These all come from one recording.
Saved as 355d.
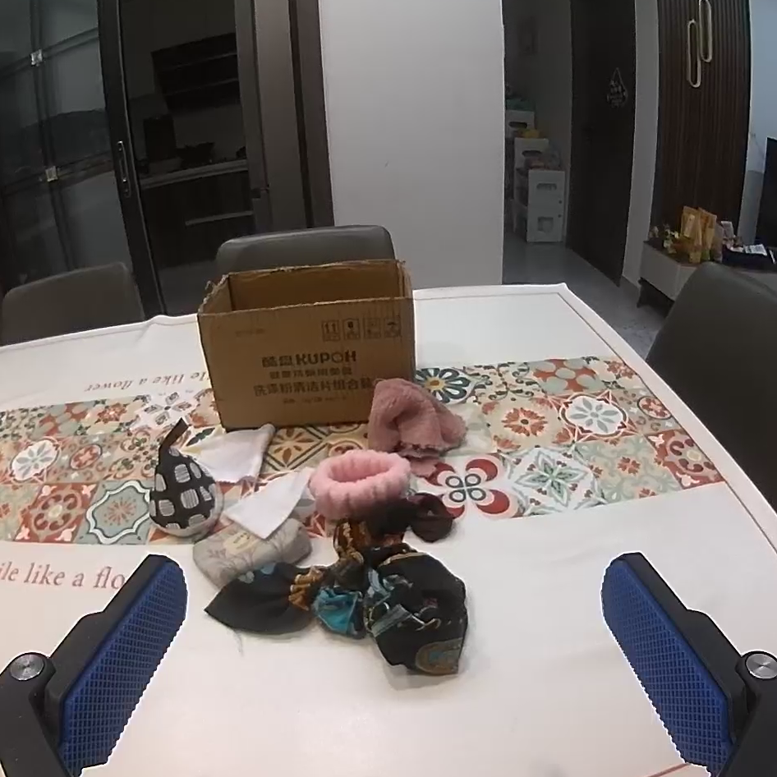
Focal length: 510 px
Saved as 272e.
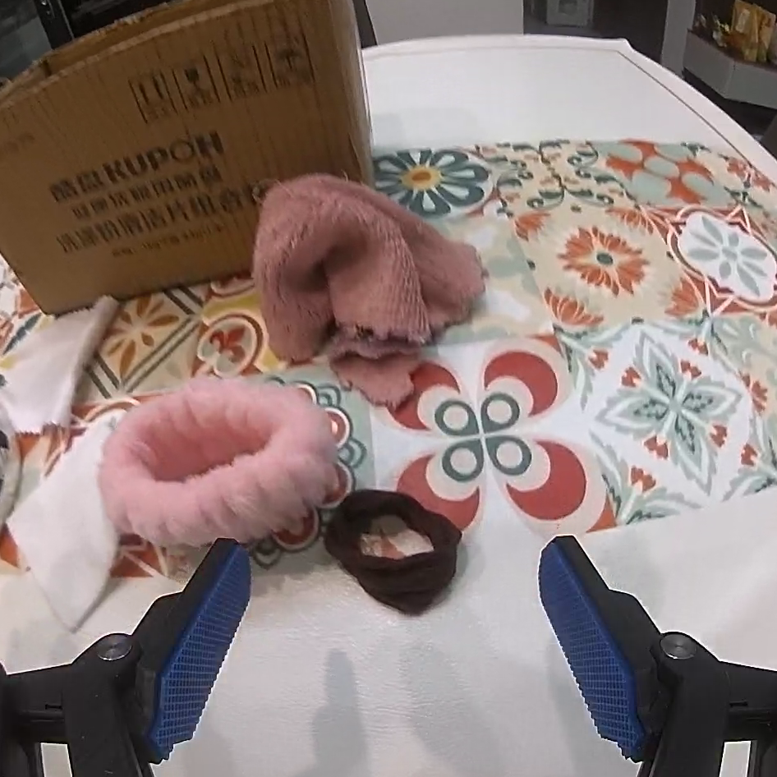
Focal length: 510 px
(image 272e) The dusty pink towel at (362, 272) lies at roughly 214 mm from the camera.
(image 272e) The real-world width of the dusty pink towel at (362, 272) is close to 89 mm.
